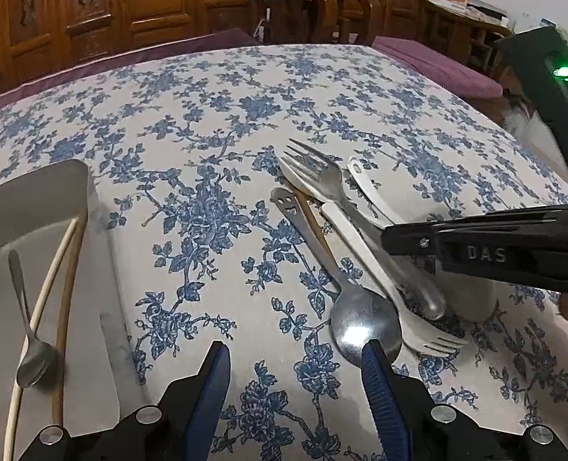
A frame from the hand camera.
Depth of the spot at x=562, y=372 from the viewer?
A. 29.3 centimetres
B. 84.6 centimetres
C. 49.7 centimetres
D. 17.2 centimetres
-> D.
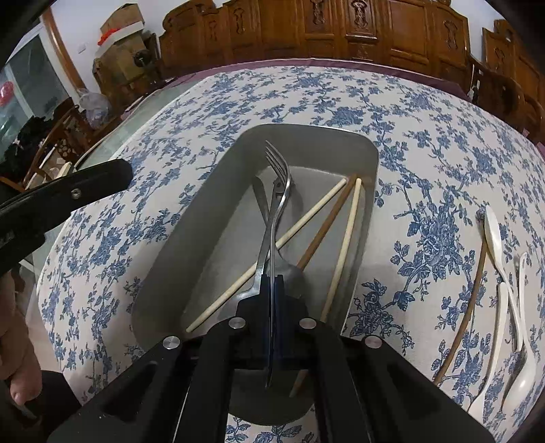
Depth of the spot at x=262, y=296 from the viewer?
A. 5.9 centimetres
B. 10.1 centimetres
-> B.
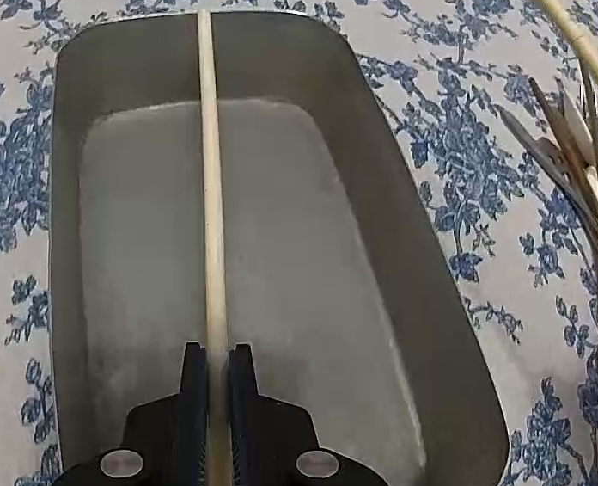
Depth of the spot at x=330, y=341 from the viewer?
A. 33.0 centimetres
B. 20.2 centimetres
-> B.
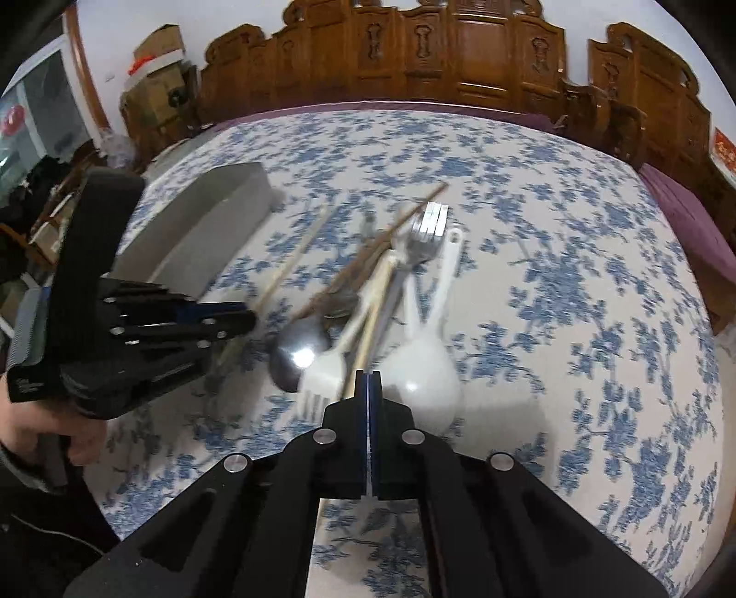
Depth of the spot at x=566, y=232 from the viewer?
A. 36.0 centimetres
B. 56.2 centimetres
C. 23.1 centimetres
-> C.
